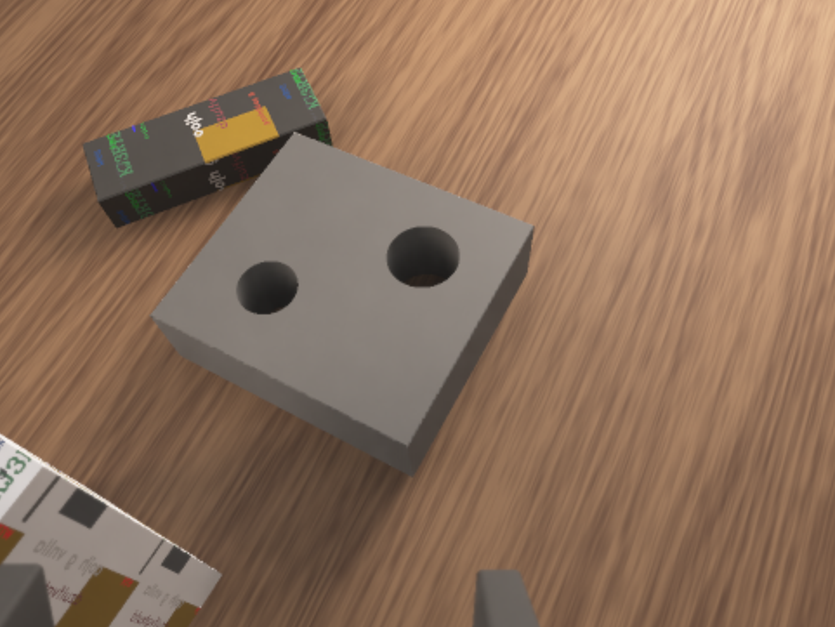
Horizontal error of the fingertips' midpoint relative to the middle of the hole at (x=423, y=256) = 164 mm
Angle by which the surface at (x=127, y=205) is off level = 90°
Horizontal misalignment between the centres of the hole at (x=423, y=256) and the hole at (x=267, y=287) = 69 mm
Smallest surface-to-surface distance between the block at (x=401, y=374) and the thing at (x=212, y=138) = 17 mm
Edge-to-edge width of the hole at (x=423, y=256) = 32 mm
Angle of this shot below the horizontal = 60°
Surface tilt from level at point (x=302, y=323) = 0°
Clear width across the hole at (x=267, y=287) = 27 mm
